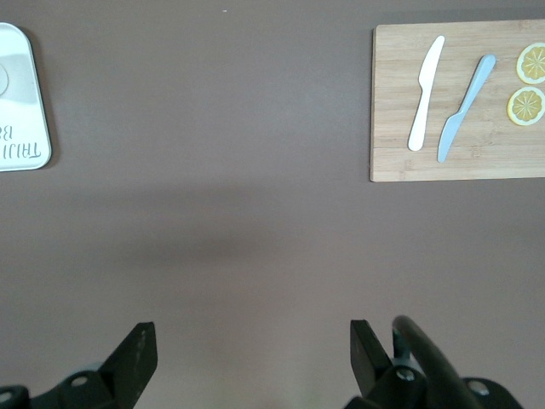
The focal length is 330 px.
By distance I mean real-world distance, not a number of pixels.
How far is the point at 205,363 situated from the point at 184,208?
300 millimetres

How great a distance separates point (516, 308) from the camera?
598 mm

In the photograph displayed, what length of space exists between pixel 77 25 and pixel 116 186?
25.4 centimetres

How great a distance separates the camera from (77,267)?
581mm

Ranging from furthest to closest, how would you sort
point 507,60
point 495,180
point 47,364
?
point 47,364
point 495,180
point 507,60

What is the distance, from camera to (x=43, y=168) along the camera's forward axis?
0.546 m

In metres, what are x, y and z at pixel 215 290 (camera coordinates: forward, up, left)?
(0.590, -0.151, 0.107)

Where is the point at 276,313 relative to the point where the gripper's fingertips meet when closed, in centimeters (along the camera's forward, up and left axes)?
(43.5, -13.5, -1.4)

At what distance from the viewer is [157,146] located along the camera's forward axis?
54.0cm

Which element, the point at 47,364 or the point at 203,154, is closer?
the point at 203,154

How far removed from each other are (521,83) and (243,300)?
0.579m

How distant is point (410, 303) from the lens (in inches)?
23.44

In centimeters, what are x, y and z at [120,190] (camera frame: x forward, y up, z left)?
(55.4, 2.6, 26.0)

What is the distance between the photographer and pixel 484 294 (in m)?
0.592

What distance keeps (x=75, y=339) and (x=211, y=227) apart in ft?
1.120

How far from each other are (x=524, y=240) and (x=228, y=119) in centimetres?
55.3

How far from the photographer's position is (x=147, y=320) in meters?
0.601

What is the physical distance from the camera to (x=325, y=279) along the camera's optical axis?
0.586m

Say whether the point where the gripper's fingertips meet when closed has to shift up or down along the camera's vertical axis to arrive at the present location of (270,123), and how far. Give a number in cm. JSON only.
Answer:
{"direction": "up", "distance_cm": 19.4}

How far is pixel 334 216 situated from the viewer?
22.20 inches

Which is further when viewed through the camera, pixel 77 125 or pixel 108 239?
pixel 108 239

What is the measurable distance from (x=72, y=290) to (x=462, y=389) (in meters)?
0.656

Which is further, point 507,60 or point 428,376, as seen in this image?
point 507,60

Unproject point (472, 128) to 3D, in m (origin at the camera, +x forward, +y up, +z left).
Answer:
(0.527, 0.125, -0.319)

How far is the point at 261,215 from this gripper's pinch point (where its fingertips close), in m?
0.402

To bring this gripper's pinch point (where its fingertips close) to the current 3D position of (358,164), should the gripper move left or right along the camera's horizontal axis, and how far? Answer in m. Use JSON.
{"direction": "right", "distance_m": 0.151}

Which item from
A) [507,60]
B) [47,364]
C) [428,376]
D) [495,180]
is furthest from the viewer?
[47,364]
